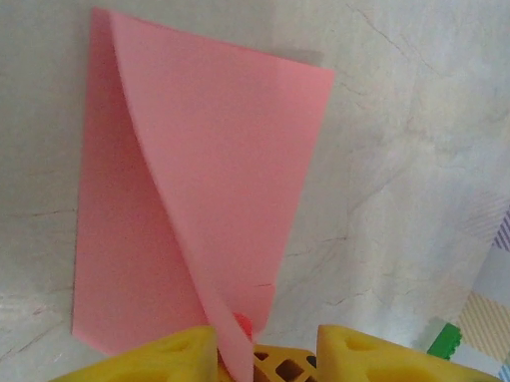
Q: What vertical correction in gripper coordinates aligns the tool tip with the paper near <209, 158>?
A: Up: 2.3 cm
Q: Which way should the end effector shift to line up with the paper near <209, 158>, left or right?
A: Left
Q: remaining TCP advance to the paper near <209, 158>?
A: 6.5 cm
